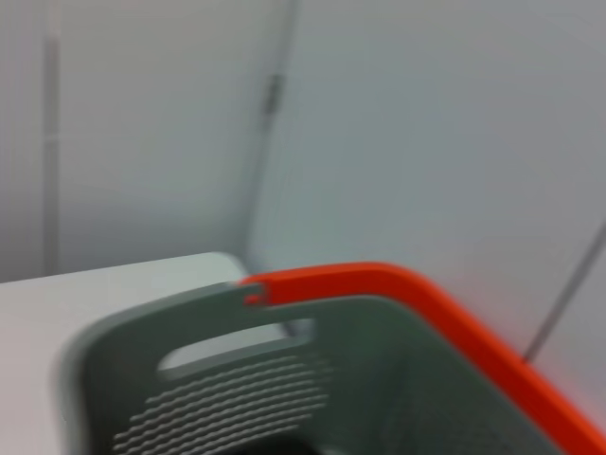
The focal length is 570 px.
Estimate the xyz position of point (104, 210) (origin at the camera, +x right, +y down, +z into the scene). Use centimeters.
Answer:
(-24.9, -2.4, 70.4)

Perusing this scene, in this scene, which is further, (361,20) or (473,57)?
(361,20)

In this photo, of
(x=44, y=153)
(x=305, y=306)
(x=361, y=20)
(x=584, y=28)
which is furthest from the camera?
(x=44, y=153)

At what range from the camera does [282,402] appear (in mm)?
442

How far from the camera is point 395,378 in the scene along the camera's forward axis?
1.477ft

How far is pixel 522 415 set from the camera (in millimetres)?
361

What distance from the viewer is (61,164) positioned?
65.1cm

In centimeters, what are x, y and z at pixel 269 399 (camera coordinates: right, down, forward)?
(-3.0, 12.7, 43.2)

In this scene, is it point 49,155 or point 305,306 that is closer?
point 305,306

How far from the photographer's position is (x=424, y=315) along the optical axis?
426 millimetres

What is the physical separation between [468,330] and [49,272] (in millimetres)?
538

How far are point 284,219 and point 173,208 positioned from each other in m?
0.156

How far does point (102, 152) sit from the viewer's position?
661mm

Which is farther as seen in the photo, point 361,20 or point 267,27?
point 267,27

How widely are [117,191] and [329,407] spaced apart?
0.384 meters

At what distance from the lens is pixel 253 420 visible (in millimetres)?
435

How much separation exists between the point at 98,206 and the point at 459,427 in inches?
19.40

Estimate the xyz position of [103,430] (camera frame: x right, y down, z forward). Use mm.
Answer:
(-125, 122, 352)

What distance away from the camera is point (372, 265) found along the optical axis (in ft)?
1.422

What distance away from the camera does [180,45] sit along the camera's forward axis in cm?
62.3

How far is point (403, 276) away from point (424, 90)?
14.8 centimetres

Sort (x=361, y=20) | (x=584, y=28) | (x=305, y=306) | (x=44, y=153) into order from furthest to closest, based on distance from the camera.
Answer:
(x=44, y=153)
(x=361, y=20)
(x=305, y=306)
(x=584, y=28)

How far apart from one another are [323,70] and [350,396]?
1.050 ft
